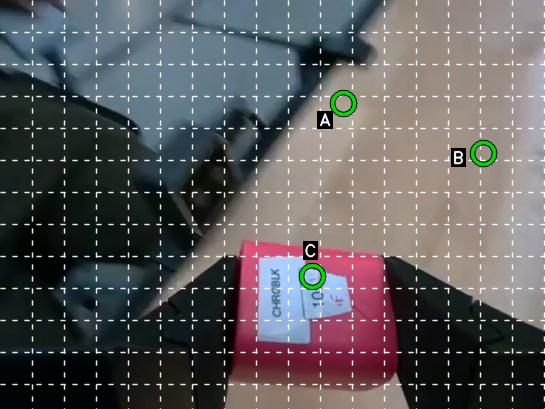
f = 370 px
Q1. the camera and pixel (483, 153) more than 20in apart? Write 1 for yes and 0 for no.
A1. 0

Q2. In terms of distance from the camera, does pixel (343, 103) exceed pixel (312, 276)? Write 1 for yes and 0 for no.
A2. 1

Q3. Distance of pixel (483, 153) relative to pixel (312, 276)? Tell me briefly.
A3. 7.1in

